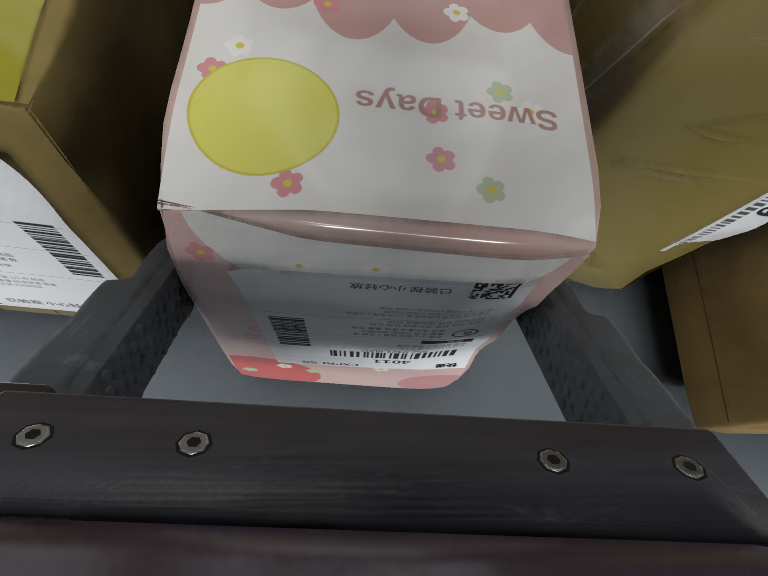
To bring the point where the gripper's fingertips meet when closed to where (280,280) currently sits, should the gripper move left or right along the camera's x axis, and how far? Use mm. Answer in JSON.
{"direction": "left", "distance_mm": 19}

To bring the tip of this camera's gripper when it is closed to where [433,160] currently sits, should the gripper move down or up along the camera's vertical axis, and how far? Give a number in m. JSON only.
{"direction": "up", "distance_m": 0.026}

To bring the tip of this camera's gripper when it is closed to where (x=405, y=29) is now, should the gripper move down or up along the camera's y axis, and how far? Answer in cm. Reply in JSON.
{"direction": "up", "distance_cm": 6.4}

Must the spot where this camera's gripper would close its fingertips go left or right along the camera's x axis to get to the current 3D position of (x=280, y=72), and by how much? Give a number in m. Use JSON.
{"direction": "left", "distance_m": 0.018}

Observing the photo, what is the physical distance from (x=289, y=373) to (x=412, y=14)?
0.494 feet

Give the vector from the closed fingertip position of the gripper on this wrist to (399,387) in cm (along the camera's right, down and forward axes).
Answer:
(1.4, 5.0, 7.6)

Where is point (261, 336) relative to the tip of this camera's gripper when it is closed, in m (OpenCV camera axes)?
(-0.035, 0.019, 0.008)

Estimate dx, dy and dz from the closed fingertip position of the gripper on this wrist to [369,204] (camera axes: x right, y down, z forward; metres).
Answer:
(0.003, -0.015, -0.057)

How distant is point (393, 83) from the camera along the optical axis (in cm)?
12.1

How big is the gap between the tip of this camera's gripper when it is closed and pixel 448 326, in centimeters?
3.2

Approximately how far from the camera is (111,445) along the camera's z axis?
2.61 inches

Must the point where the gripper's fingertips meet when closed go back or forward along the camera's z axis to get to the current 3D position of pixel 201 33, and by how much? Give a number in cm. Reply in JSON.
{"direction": "back", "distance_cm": 4.3}

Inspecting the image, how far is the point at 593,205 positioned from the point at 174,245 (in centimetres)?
9.7

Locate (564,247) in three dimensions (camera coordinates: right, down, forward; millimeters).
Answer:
(40, -9, 112)

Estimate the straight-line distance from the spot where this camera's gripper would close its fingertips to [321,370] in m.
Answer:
0.07

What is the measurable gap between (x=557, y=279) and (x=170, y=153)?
0.312 ft

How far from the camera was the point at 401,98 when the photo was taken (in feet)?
0.39

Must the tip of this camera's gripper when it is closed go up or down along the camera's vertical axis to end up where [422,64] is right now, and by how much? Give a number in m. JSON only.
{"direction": "up", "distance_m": 0.053}

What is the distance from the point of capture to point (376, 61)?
12.3cm

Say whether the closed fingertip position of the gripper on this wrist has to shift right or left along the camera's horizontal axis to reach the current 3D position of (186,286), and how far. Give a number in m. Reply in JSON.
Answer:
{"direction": "left", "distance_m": 0.047}
